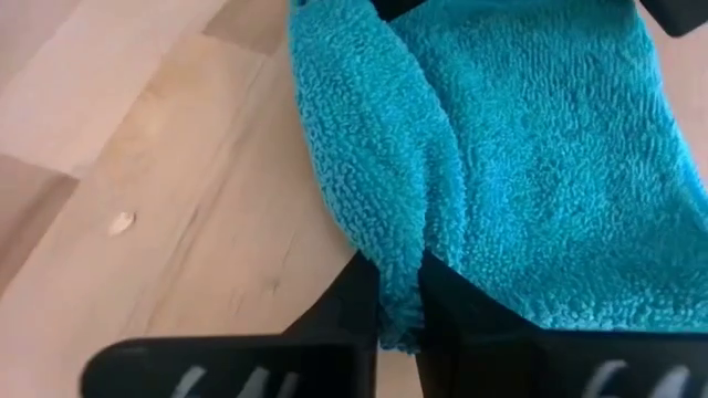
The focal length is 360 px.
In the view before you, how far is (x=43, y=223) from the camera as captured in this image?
0.316 ft

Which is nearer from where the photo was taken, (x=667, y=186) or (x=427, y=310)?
(x=427, y=310)

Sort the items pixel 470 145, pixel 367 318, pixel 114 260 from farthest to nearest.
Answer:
pixel 470 145 → pixel 114 260 → pixel 367 318

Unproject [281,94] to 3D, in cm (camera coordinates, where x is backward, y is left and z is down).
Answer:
(-11.6, 2.5, -3.4)

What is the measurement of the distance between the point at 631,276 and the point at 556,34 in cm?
8.9

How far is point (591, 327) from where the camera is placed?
0.327ft

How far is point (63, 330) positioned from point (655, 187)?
17.8cm

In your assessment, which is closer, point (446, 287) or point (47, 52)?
point (446, 287)

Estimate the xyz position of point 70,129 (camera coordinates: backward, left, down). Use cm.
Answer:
(-10.5, 8.5, -2.1)

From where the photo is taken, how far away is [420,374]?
8.0 centimetres

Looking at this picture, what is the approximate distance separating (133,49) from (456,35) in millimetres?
112

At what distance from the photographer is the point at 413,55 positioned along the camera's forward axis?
0.406ft

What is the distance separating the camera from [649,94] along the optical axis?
12.5 cm

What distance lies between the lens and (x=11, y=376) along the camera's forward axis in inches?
3.29

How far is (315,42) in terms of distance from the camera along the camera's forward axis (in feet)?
0.379

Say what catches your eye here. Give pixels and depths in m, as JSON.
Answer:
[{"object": "teal towel", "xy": [401, 276], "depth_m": 0.092}]

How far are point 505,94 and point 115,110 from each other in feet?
0.422

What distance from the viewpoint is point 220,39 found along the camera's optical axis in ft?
0.397
